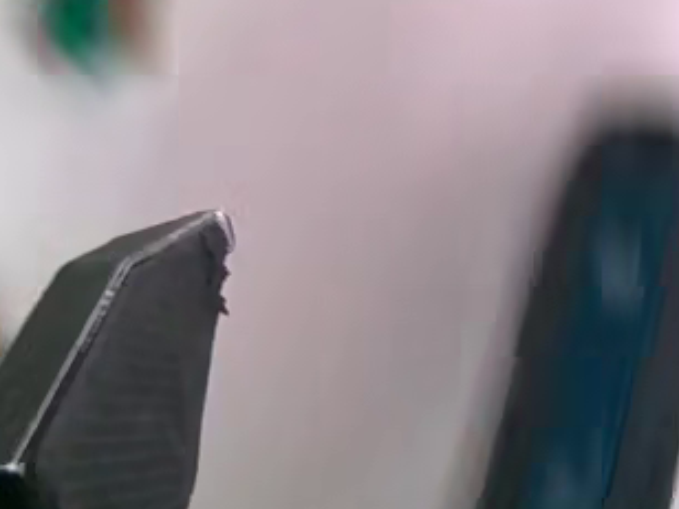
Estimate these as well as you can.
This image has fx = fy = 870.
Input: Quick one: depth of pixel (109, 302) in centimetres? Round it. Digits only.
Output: 8
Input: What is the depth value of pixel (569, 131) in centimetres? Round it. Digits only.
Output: 19
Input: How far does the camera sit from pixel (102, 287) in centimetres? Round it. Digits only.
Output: 8
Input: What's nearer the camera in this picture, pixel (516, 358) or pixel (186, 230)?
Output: pixel (186, 230)
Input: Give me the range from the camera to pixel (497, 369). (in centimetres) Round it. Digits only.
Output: 19
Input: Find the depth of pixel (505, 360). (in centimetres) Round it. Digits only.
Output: 19
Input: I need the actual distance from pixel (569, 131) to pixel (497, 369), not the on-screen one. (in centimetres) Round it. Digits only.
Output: 6
